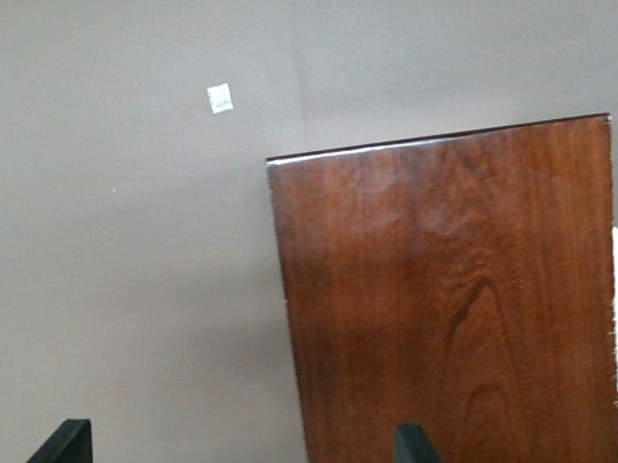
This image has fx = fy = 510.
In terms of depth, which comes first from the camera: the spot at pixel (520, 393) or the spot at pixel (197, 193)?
The closer one is the spot at pixel (520, 393).
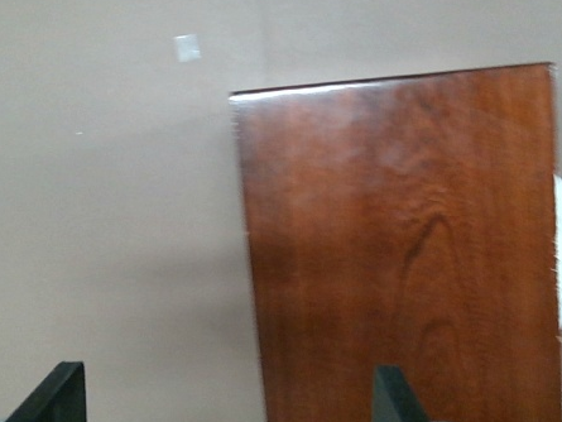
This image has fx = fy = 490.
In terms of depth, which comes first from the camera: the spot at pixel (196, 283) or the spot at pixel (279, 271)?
The closer one is the spot at pixel (279, 271).
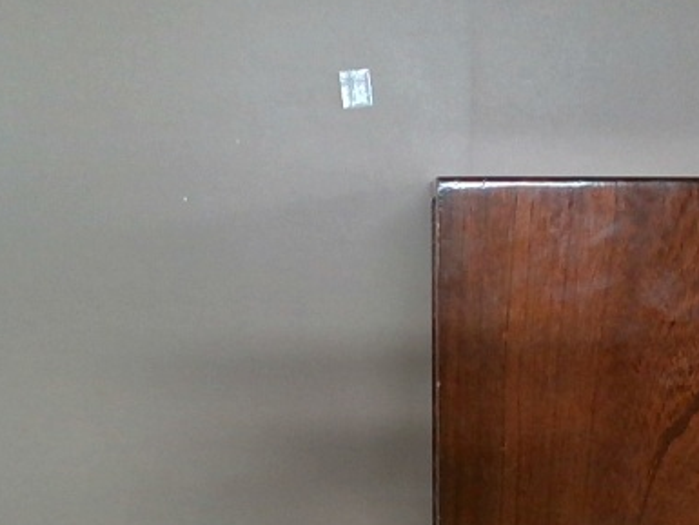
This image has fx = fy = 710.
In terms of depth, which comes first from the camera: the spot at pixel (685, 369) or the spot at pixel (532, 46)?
The closer one is the spot at pixel (685, 369).
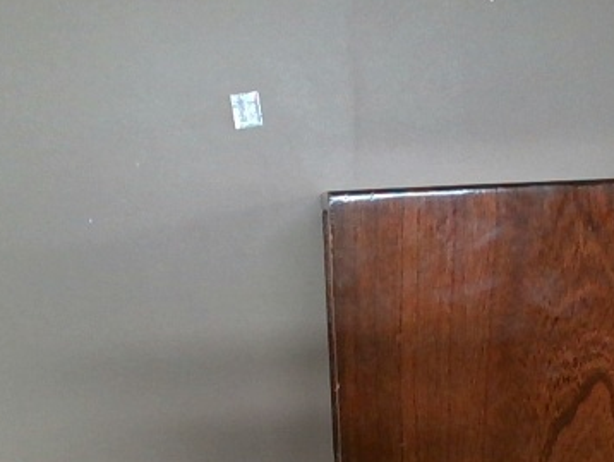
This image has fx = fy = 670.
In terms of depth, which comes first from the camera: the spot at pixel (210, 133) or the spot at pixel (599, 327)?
The closer one is the spot at pixel (599, 327).
